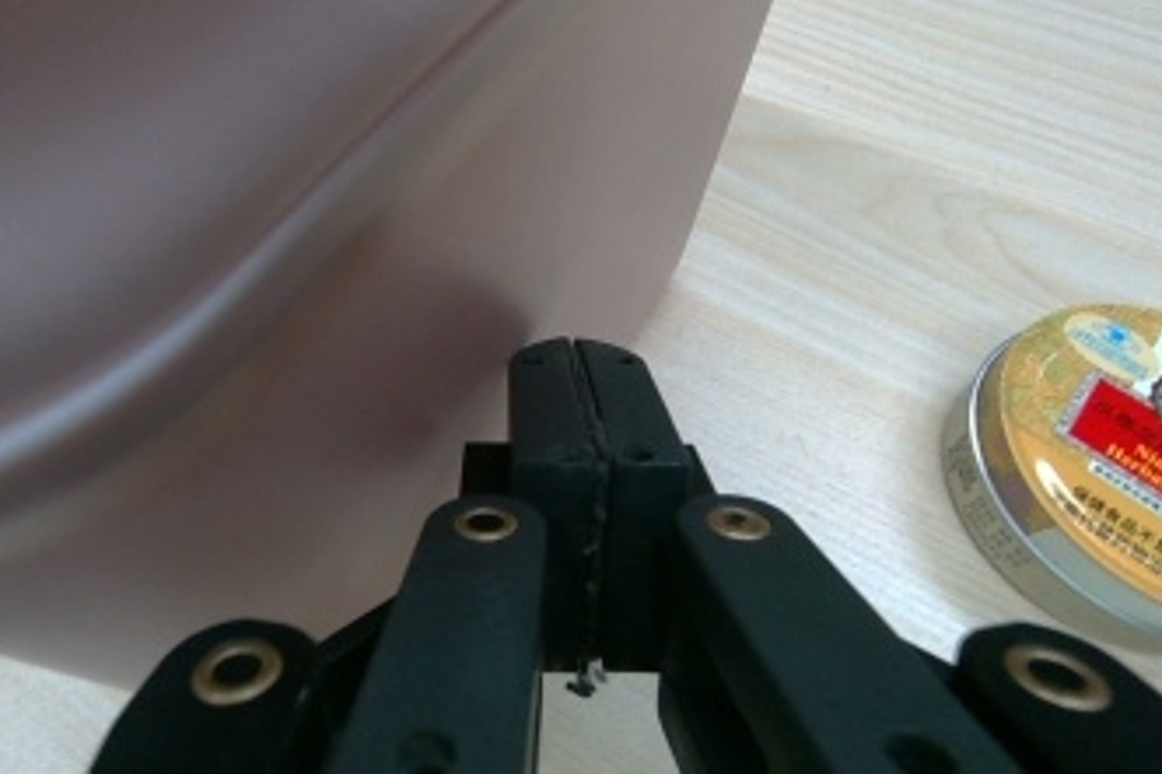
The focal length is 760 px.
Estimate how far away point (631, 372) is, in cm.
10.1
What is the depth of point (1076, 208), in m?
0.21
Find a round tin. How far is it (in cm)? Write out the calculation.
Location: (1093, 439)
Opposite edges: (1095, 306), (1095, 618)
Apparent span = 618 - 306 = 312 px
True span: about 6.6 cm
Distance = focal length * true span / apparent span = 760 * 6.6 / 312 = 16.1 cm
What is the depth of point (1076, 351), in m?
0.16
